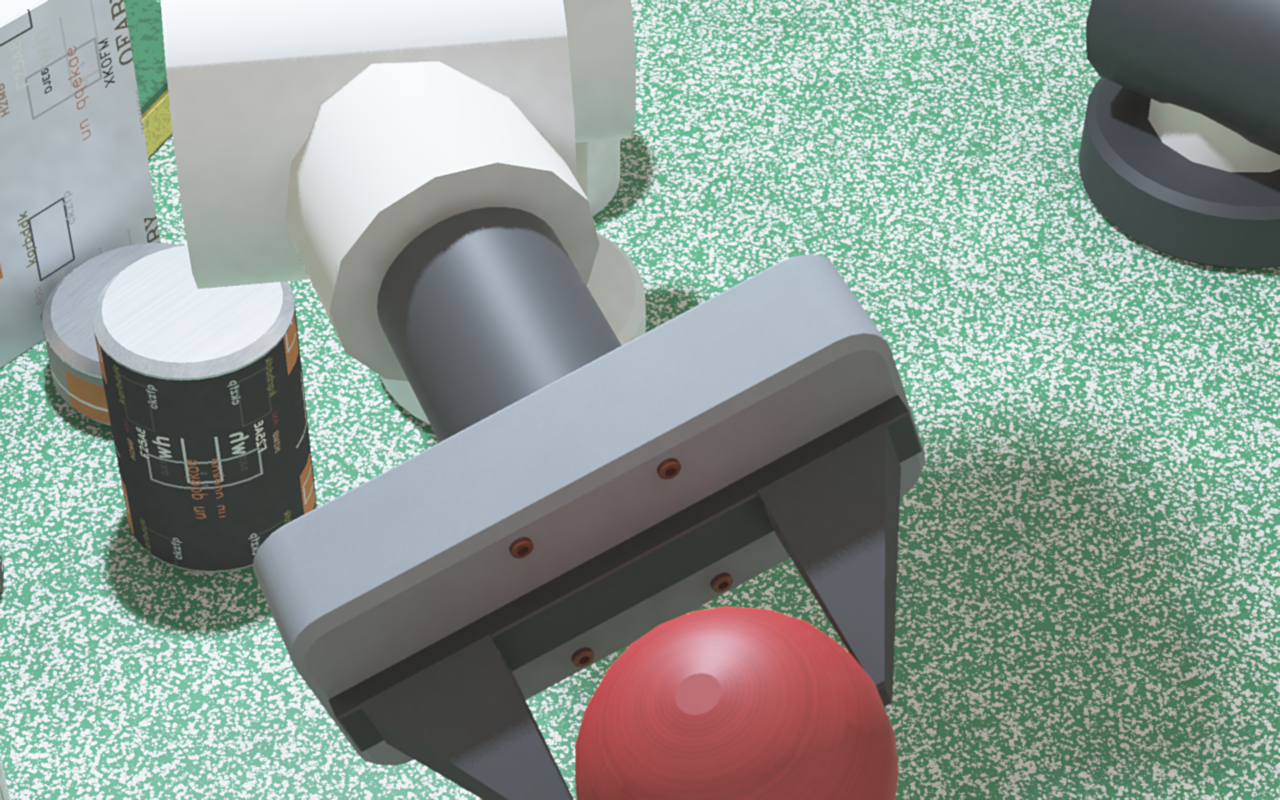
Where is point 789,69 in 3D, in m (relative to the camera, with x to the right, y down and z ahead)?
(0.071, -0.158, 1.275)

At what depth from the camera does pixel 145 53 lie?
122.9 centimetres

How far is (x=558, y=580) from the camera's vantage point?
55.3 centimetres

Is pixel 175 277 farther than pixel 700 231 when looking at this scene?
No

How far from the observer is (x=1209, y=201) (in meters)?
1.148

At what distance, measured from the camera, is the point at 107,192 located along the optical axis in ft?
3.674

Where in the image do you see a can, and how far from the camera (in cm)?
[204,411], 97.1 cm

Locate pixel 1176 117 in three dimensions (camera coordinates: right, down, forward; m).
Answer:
(0.234, -0.123, 1.164)

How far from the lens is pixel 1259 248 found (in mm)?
1156

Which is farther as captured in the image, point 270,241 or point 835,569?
point 270,241

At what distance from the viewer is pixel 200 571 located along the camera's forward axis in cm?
102.9

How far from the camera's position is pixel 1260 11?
1.101 meters

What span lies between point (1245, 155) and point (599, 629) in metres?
0.663

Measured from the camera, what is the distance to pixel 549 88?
0.628m

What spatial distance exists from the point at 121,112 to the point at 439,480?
0.597 meters

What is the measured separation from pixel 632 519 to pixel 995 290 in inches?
24.83

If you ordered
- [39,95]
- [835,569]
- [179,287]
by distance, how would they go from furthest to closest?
[39,95] > [179,287] > [835,569]

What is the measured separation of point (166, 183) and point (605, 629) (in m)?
0.685
